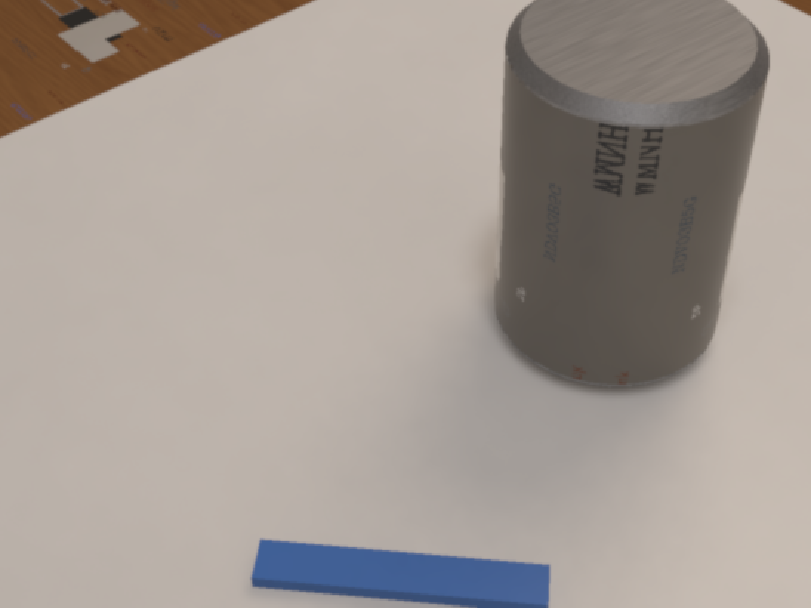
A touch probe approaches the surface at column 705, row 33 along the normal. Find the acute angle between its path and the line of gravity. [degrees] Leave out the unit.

0

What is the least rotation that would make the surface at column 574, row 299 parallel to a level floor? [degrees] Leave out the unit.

90

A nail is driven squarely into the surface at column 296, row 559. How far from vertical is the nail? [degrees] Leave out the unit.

0

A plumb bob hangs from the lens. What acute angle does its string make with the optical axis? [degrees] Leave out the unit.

46

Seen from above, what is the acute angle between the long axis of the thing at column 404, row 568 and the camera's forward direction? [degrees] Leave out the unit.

83

